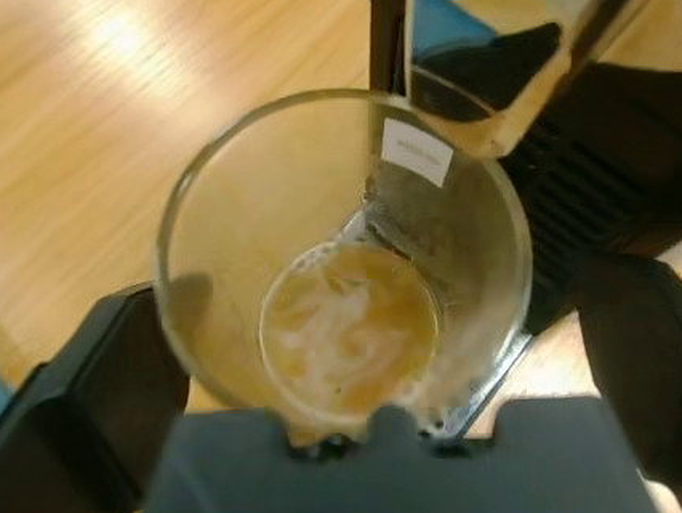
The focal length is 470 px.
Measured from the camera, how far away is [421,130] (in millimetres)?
103

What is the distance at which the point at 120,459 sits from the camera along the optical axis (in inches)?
3.17

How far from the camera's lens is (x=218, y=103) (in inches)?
9.49

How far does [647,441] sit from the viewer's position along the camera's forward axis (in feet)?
0.249

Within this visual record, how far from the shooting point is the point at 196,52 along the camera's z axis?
254 millimetres

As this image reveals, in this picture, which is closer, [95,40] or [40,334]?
[40,334]

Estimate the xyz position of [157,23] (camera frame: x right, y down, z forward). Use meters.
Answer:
(-0.091, -0.116, 0.260)

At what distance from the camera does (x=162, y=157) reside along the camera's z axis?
229 millimetres

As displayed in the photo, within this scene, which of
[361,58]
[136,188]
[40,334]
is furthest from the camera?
[361,58]

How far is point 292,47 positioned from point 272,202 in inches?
6.49

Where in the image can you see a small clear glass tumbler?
(343,257)

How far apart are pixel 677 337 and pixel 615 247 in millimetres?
38

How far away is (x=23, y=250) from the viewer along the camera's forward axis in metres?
0.210

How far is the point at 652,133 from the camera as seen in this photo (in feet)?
0.259

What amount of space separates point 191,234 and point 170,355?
2.6 cm

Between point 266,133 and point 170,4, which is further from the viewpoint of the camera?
point 170,4

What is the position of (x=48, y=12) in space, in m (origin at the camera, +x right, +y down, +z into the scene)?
(-0.146, -0.122, 0.263)

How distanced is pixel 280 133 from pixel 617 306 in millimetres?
79
